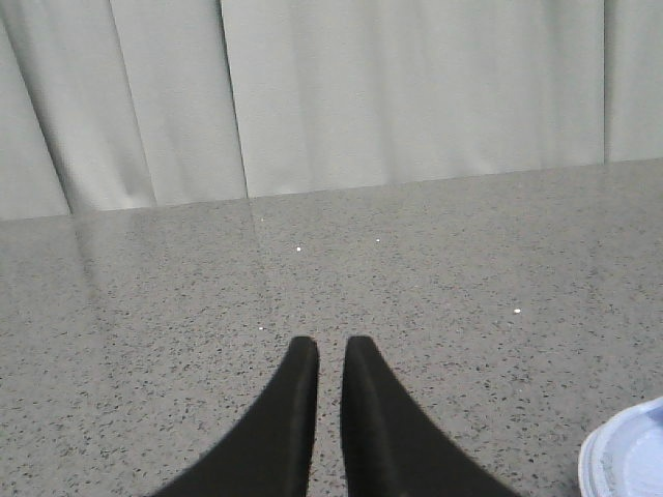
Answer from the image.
farther from camera (point x=28, y=414 vs point x=605, y=292) ... point x=605, y=292
point x=230, y=338 camera distance ... 13.1in
point x=561, y=120 vs point x=150, y=359 depth delta ... 10.7in
spatial distance point x=34, y=400 to point x=230, y=338 ... 4.5in
point x=6, y=37 → point x=605, y=292 length ... 23.9in
point x=34, y=400 camera distance ... 11.5in
point x=6, y=37 depth (from camera) ... 21.2in
